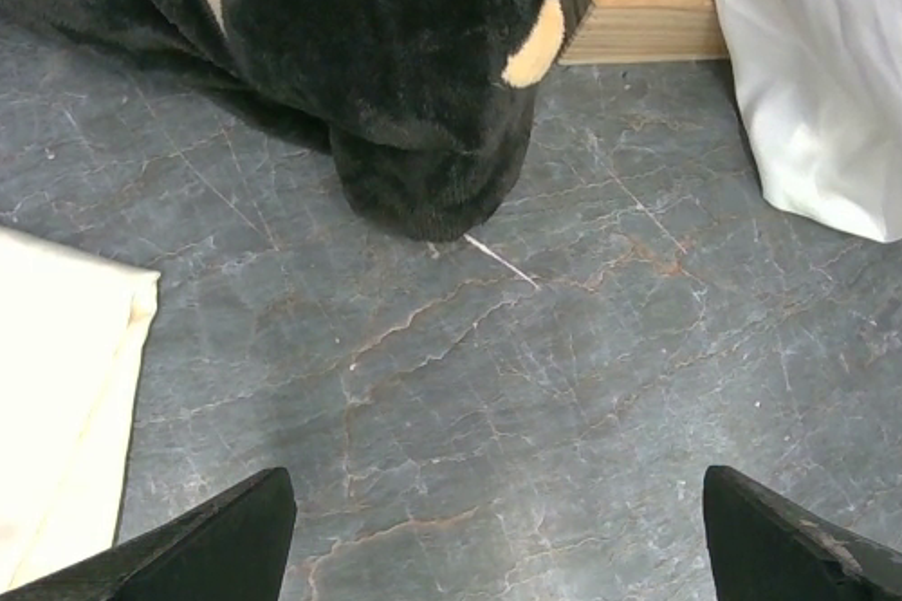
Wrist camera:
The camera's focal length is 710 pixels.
[request] how far is the cream cloth at column 31, row 325 away from the gripper tips
Use cm. Round it.
[reply] 24
